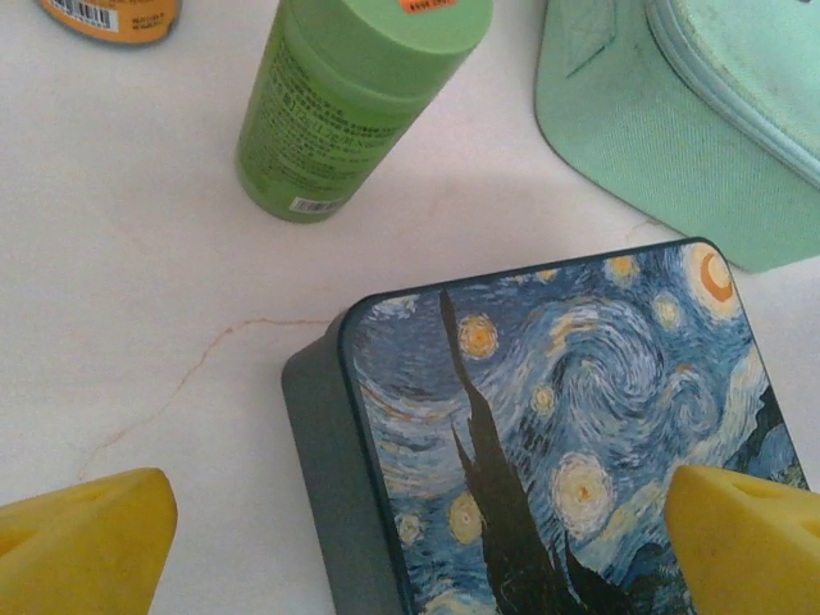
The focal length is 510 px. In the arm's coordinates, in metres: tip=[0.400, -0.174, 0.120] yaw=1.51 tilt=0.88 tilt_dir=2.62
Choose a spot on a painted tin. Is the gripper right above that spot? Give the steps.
Painted tin: at (552, 436)
Where the gripper would land: (356, 489)
Offset right in the picture ≈ 0.057 m
Offset up in the picture ≈ 0.014 m
Picture right, in the arm's axes = (cos(yaw), sin(yaw)) = (cos(1.51), sin(1.51)) = (0.061, 0.998)
Picture up, in the arm's axes = (-sin(yaw), cos(yaw)) = (-0.998, 0.061)
Move = offset right · picture right + offset up · picture up = 0.057 · (0.061, 0.998) + 0.014 · (-0.998, 0.061) = (-0.010, 0.058) m
Goal = tip + move = (0.400, -0.174) + (-0.010, 0.058) = (0.390, -0.116) m
Length of the move = √((-0.010)² + 0.058²) = 0.059 m
Lined up (within 0.02 m)? 0.059 ≥ 0.02, so no
